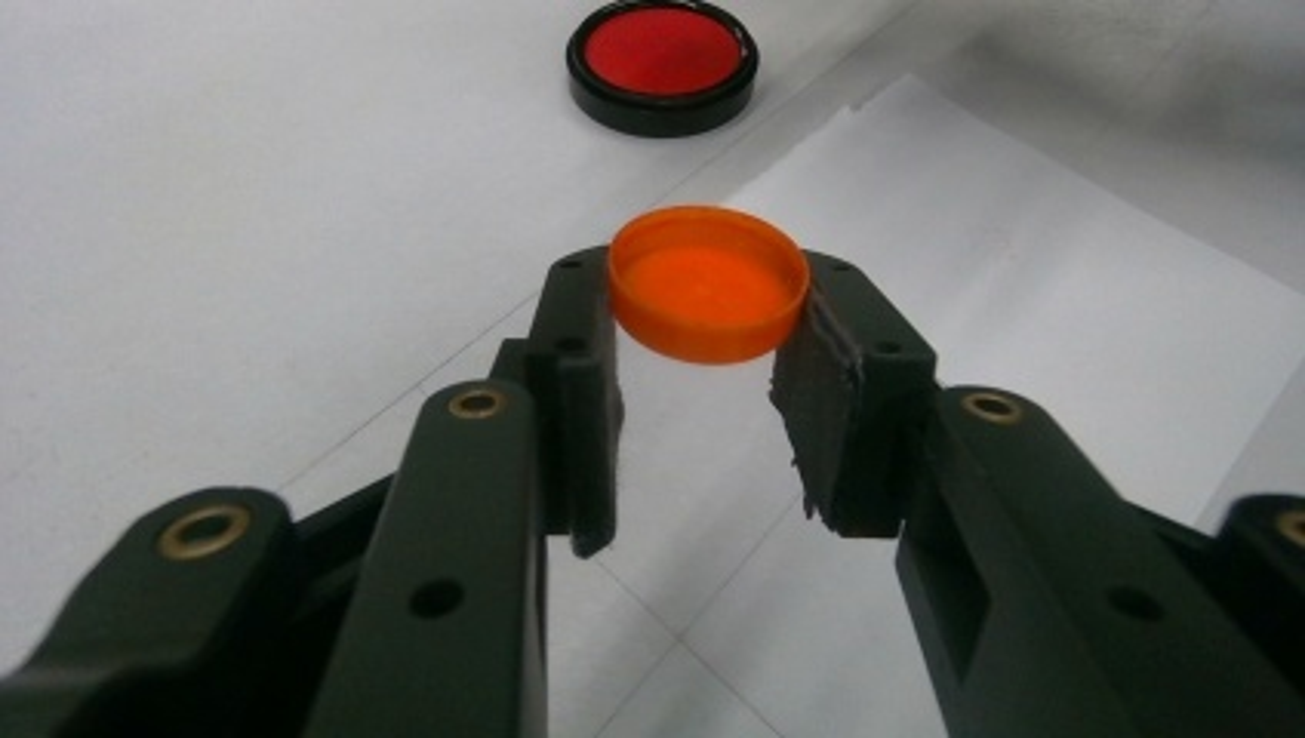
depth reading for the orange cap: 4 inches
